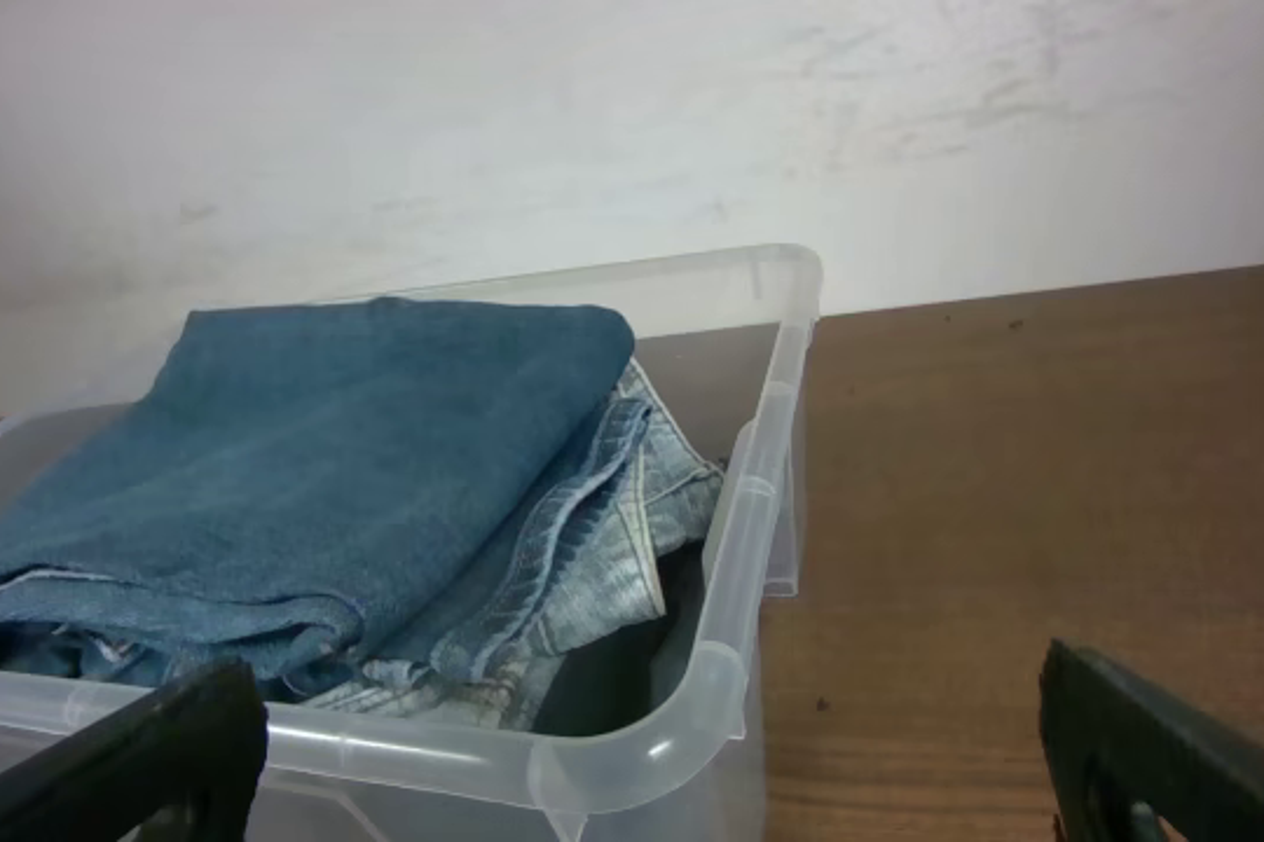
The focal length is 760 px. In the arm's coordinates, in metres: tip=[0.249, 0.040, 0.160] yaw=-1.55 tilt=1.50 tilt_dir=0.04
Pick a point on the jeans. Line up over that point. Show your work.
Jeans: at (326, 468)
Where the gripper would land: below the picture
Gap right in the picture ≈ -0.123 m
Gap up in the picture ≈ 0.171 m
Picture right, in the arm's axes = (cos(yaw), sin(yaw)) = (cos(-1.55), sin(-1.55)) = (0.021, -1.000)
Picture up, in the arm's axes = (-sin(yaw), cos(yaw)) = (1.000, 0.021)
Move = gap right * picture right + gap up * picture up = -0.123 * (0.021, -1.000) + 0.171 * (1.000, 0.021) = (0.168, 0.127) m
New position = tip + move = (0.249, 0.040) + (0.168, 0.127) = (0.417, 0.167) m
Distance to move = sqrt(0.168^2 + 0.127^2) = 0.211 m
Lined up before the move (within 0.02 m)? 0.211 >= 0.02, so no
